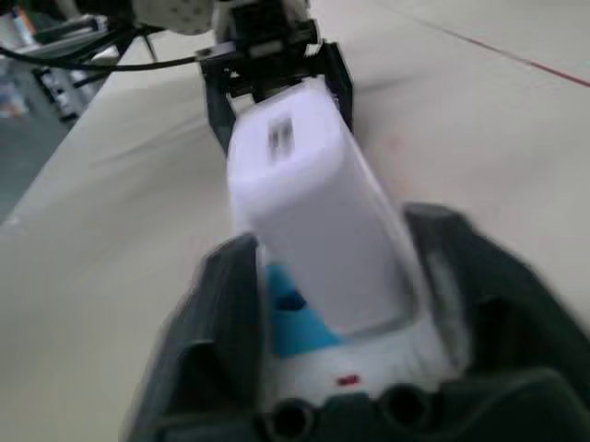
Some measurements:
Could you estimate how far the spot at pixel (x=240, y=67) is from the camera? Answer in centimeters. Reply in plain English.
That's 21.9 cm.

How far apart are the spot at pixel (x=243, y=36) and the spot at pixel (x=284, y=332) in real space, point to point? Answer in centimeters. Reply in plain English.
Looks like 17.8 cm.

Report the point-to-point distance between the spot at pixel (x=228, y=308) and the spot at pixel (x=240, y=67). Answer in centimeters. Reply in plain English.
Roughly 18.6 cm.

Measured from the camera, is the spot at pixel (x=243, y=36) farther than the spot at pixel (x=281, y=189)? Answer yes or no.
Yes.

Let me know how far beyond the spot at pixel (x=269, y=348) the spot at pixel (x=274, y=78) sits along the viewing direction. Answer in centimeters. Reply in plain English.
About 13.8 cm further away.

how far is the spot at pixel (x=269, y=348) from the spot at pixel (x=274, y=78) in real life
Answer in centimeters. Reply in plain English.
About 18.2 cm, straight-line.

